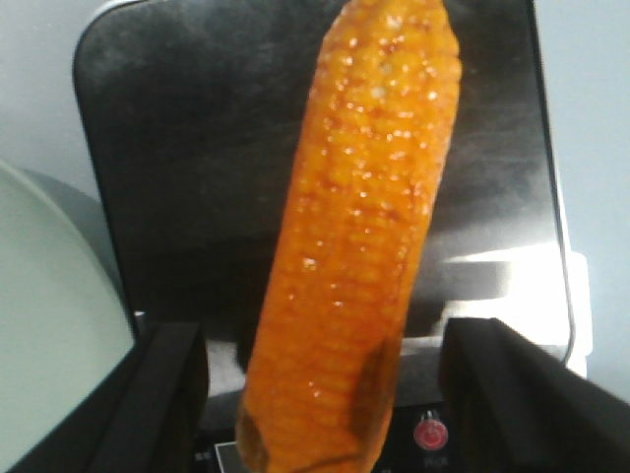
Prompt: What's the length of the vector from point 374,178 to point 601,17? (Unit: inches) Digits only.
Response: 4.6

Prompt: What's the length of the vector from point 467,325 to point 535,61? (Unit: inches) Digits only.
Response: 3.0

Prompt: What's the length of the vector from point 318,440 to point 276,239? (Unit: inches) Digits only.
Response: 2.3

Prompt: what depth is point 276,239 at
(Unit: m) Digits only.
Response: 0.148

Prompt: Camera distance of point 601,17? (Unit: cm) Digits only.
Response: 16.2

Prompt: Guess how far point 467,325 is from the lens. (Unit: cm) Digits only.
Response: 10.7

